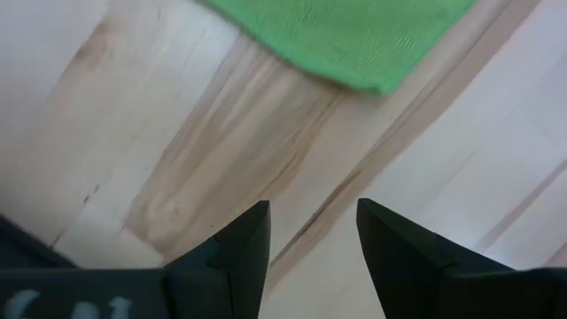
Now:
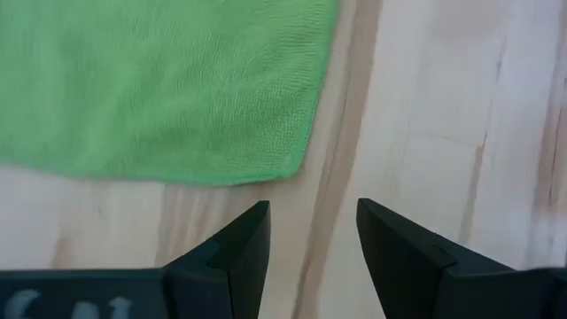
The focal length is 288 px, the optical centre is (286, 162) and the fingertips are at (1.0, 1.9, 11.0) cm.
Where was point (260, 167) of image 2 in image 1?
[348, 71]
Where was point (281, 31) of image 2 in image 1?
out of view
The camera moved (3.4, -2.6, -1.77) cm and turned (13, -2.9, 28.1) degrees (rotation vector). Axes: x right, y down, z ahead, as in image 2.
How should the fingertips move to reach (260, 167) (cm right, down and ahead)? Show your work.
Same point in image 1: (348, 71)
Lens distortion: small
With the camera's turn undone = (348, 71) rotated by (-13, 2.9, -28.1) degrees = (326, 116)
Disparity in x = 326 - 260 = 66 px
Pixels from centre = 326 - 286 = 40 px
Depth = (focal length * move right - pixels from centre * move ahead) / disparity = (288 * 3.4 - 40 * (-1.77)) / 66 = (979.2 - (-70.8)) / 66 = 1050 / 66 = 15.9 cm
Right of the camera = (x - centre x) * depth / focal length = (260 - 286) * 15.9 / 288 = -1.4 cm
Down from the camera = (y - centre y) * depth / focal length = (167 - 162) * 15.9 / 288 = 0.3 cm
From the fingertips = (right, down, depth) - fingertips = (-1.4, 0.3, 15.9) - (1.0, 1.9, 11.0) = (-2.4, -1.6, 4.9) cm
Between the fingers? no
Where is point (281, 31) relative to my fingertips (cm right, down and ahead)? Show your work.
Same point in image 1: out of view, so can't triangulate
Estimated depth: about 16.7 cm
Right of the camera = (x - centre x) * depth / focal length = (281 - 286) * 16.7 / 288 = -0.3 cm
Down from the camera = (y - centre y) * depth / focal length = (31 - 162) * 16.7 / 288 = -7.6 cm
From the fingertips = (right, down, depth) - fingertips = (-0.3, -7.6, 16.7) - (1.0, 1.9, 11.0) = (-1.3, -9.5, 5.7) cm
Between the fingers? no
